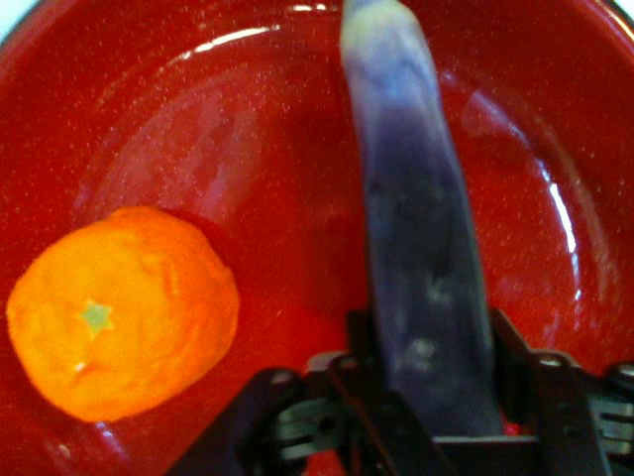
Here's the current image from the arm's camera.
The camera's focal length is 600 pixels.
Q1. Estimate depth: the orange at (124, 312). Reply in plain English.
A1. The orange at (124, 312) lies at roughly 17 centimetres from the camera.

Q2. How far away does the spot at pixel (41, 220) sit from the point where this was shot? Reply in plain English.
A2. The z-distance from the camera to the spot at pixel (41, 220) is 21 centimetres.

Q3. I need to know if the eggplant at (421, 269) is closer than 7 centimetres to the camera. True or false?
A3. False.

